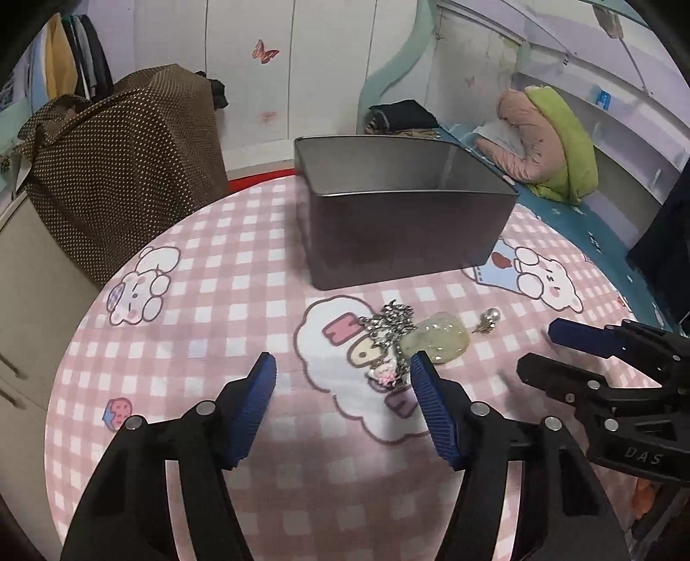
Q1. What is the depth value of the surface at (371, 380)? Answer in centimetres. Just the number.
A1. 13.5

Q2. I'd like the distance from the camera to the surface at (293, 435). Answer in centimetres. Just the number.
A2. 11.3

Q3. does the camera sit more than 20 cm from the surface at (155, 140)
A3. Yes.

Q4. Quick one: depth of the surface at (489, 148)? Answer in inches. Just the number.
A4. 45.1

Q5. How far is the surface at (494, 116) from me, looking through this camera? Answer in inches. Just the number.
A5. 56.2

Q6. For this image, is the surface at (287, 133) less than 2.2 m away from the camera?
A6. Yes.

